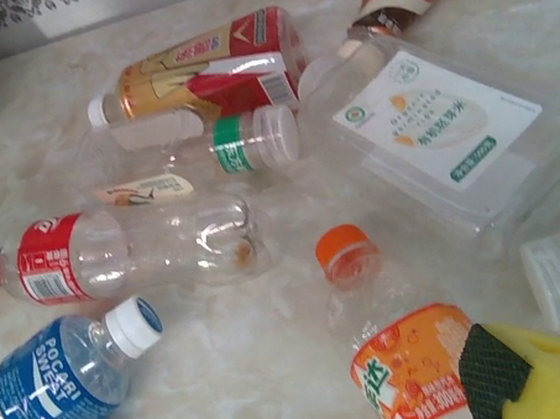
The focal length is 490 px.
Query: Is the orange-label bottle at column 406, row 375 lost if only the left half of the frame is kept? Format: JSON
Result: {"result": "yes"}
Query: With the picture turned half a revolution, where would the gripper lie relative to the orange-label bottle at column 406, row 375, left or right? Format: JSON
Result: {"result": "right"}
